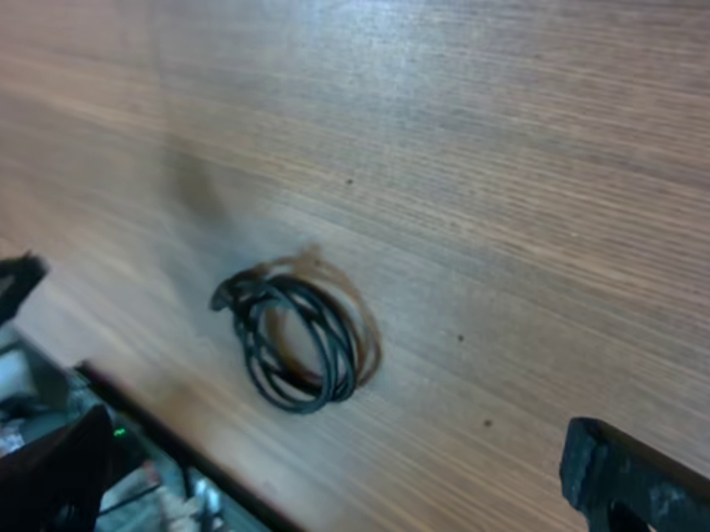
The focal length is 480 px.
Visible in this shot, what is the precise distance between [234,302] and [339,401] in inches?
4.13

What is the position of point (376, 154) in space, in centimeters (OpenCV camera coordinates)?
(1.1, -5.8, 24.8)

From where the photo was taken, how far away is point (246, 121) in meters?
0.29

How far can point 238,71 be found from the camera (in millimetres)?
280

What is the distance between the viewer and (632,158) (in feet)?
0.60

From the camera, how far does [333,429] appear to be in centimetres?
36.4

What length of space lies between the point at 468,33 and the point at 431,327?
15.0 centimetres

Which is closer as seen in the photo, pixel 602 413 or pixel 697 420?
pixel 697 420

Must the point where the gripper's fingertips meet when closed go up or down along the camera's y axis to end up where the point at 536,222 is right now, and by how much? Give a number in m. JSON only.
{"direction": "up", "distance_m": 0.054}

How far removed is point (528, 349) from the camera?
241 mm

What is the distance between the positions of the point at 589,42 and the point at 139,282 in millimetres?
414

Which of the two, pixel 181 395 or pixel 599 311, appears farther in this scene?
pixel 181 395

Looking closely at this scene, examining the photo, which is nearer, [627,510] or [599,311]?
[627,510]

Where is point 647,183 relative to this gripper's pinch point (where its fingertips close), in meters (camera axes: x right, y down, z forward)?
(0.114, -0.066, 0.089)

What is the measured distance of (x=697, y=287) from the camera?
0.617ft

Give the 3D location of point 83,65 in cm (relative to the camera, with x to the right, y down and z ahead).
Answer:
(-21.4, -15.8, 36.9)

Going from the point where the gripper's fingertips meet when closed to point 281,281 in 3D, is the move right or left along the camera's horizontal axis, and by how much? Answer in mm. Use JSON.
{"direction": "left", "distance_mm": 48}

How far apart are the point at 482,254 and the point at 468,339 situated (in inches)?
2.00

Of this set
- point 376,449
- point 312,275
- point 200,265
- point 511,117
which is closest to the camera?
point 511,117

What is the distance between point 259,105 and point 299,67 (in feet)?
0.13

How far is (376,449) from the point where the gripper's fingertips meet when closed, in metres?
0.27

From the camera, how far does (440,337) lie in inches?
10.65

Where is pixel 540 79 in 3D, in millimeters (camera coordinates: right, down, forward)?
(74, -74, 191)

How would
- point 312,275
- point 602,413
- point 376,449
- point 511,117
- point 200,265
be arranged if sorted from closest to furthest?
point 511,117 < point 602,413 < point 312,275 < point 376,449 < point 200,265

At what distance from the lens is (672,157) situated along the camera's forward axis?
17.6 cm

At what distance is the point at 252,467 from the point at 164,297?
0.613ft

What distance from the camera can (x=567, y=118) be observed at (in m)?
0.19
